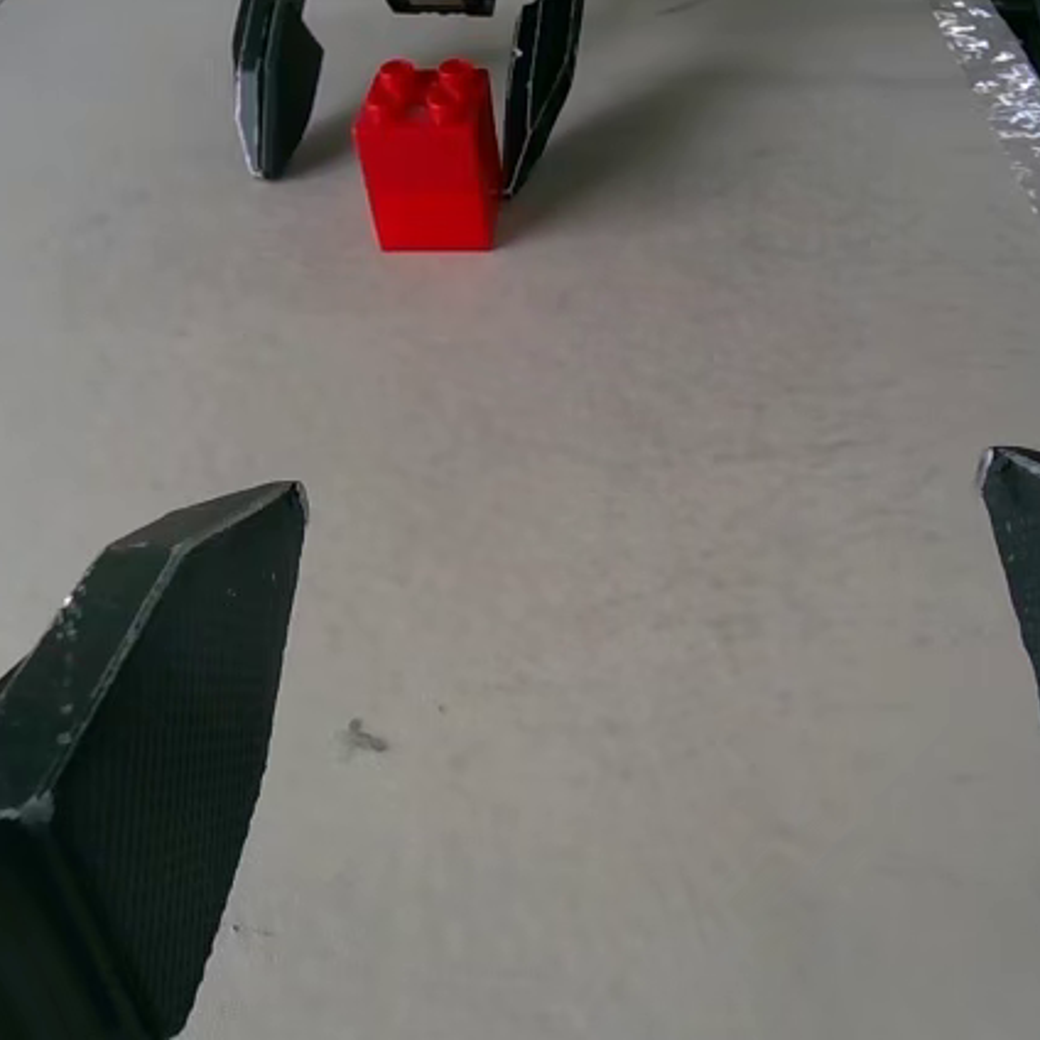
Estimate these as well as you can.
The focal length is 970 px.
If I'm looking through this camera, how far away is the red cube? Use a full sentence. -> The red cube sits 0.235 m from the camera.
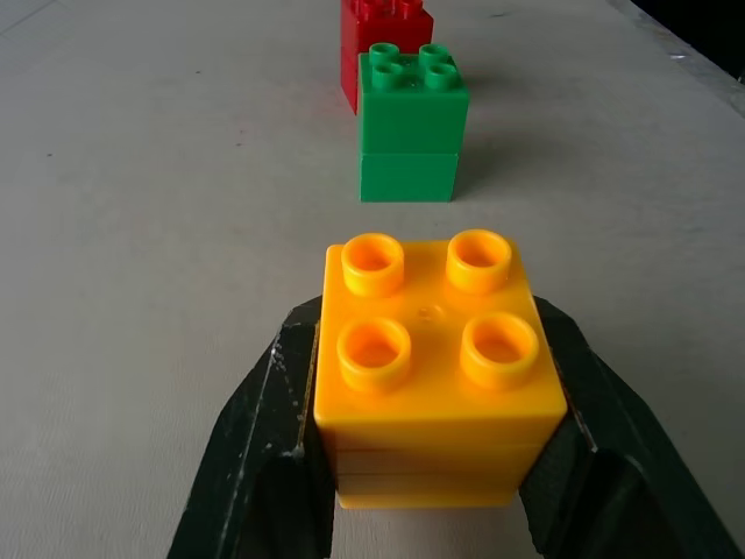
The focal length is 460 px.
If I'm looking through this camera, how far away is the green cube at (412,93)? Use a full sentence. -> The green cube at (412,93) sits 0.133 m from the camera.
